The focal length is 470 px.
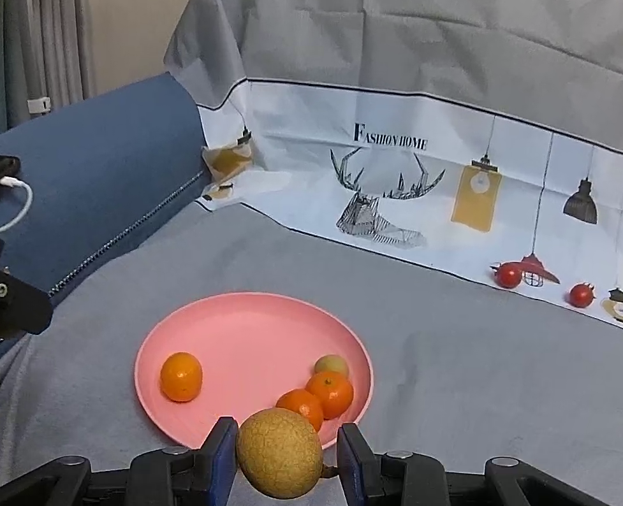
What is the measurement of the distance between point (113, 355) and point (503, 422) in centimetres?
35.8

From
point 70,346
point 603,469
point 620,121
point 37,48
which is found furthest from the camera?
point 37,48

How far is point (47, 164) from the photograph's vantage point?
435mm

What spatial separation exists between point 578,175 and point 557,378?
1.207 ft

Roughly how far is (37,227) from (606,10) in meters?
0.82

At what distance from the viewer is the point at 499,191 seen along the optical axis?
0.69m

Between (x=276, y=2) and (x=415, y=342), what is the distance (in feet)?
1.85

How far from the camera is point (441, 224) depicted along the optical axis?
674 millimetres

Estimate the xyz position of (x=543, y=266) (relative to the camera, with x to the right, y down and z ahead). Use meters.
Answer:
(0.323, 0.010, 0.611)

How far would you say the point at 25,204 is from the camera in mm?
345

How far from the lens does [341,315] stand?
49.9 centimetres

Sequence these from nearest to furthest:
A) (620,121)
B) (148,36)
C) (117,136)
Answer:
(117,136), (620,121), (148,36)

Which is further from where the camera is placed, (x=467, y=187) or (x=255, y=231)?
(x=467, y=187)

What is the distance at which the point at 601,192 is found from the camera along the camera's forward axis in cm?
64.2

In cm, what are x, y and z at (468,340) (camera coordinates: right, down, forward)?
(16.5, 8.8, 47.7)

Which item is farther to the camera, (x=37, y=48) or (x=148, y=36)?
(x=148, y=36)

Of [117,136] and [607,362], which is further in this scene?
[117,136]

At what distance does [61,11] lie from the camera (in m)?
0.88

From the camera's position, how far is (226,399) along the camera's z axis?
14.83 inches

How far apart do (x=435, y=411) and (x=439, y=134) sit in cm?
44.1

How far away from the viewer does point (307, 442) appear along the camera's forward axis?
12.6cm

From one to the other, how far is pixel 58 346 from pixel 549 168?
2.266 ft

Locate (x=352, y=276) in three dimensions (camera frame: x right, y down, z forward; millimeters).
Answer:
(49, 27, 561)
